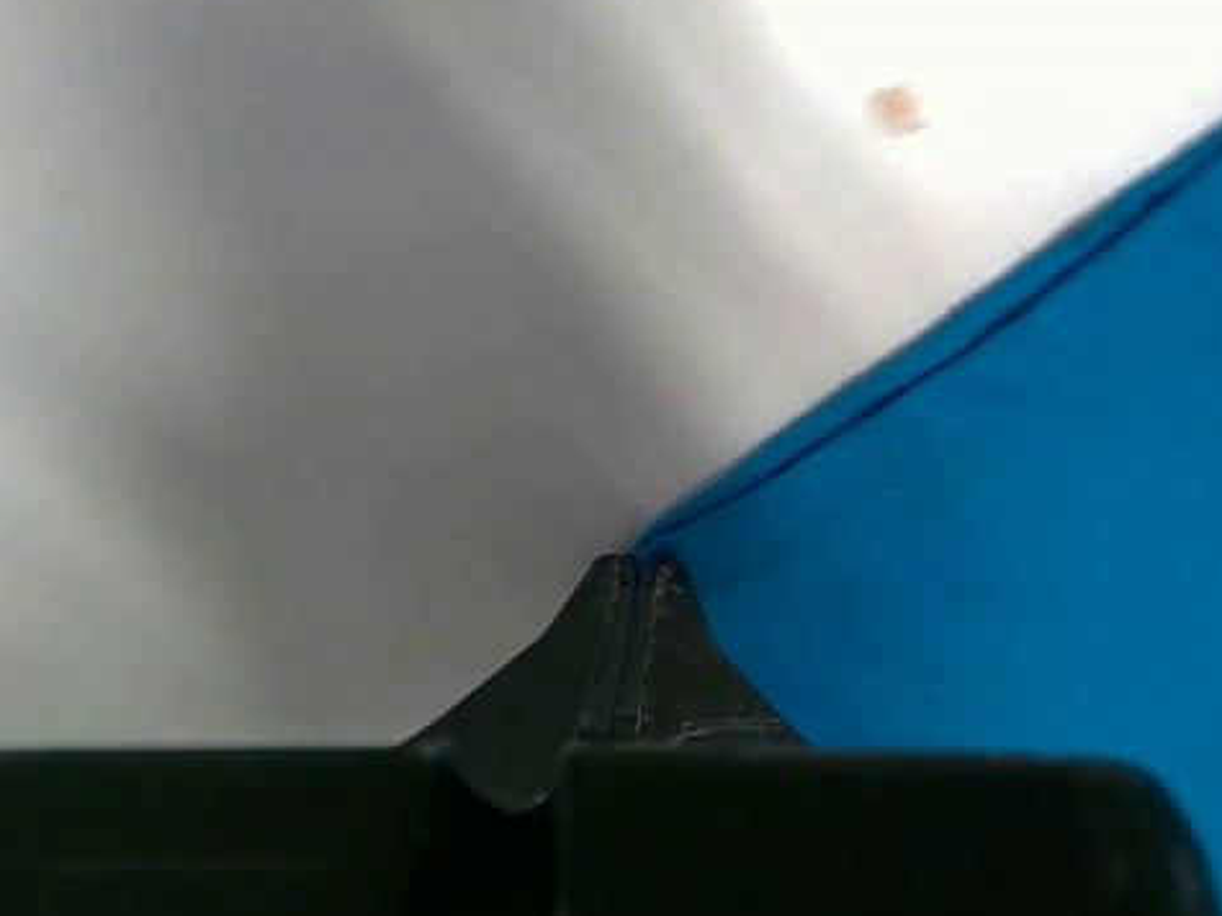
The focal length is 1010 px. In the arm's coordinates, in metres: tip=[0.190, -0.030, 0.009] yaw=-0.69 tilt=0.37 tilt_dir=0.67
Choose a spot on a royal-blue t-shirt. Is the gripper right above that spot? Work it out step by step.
Royal-blue t-shirt: pixel (1161, 613)
Spot straight below the gripper: (641, 580)
Error right in the picture ≈ 0.079 m
Error up in the picture ≈ -0.008 m
Picture right, in the arm's axes = (cos(yaw), sin(yaw)) = (cos(-0.69), sin(-0.69)) = (0.771, -0.637)
Picture up, in the arm's axes = (-sin(yaw), cos(yaw)) = (0.637, 0.771)
Move = error right × picture right + error up × picture up = 0.079 × (0.771, -0.637) + (-0.008) × (0.637, 0.771) = (0.056, -0.056) m
New position = tip + move = (0.190, -0.030) + (0.056, -0.056) = (0.246, -0.086) m
Distance to move = √(0.056² + (-0.056)²) = 0.079 m
Lined up (within 0.02 m)? 0.079 ≥ 0.02, so no
